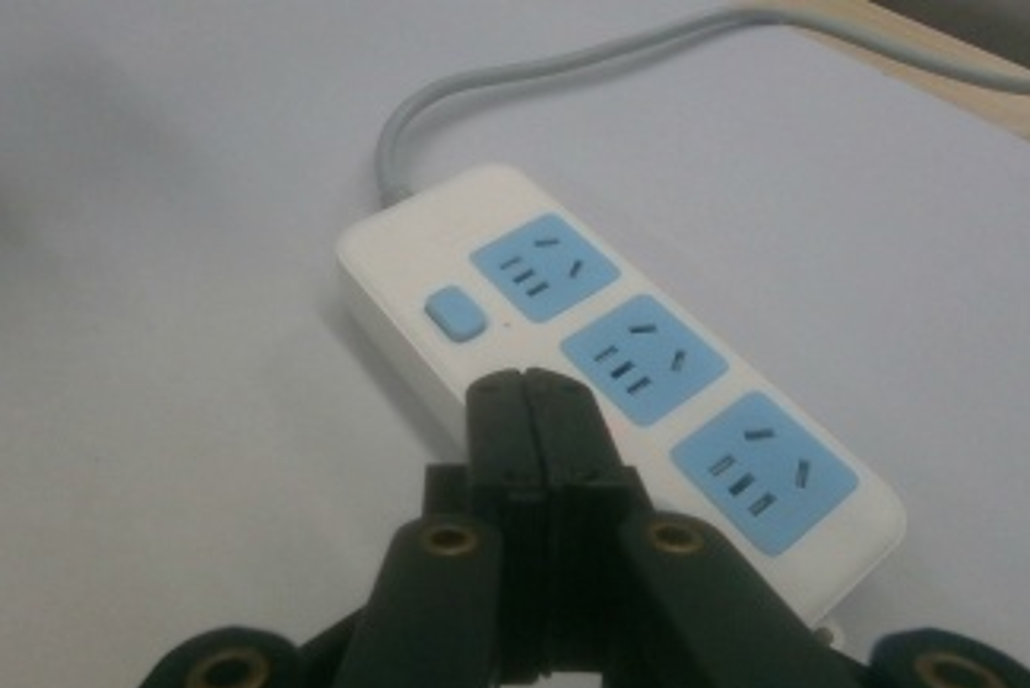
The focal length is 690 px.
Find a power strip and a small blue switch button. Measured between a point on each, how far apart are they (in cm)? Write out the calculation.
Power strip: at (489, 283), depth ~ 20.0 cm
Small blue switch button: at (454, 312), depth ~ 19.3 cm
Difference across the image ~ 1.4 cm
Depth difference = 20.0 - 19.3 = 0.7 cm
Distance = sqrt(difference across the image**2 + depth difference**2) = sqrt(1.4**2 + 0.7**2) = 1.6 cm
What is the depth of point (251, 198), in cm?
26.4
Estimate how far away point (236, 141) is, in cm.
28.3
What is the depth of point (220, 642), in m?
0.061
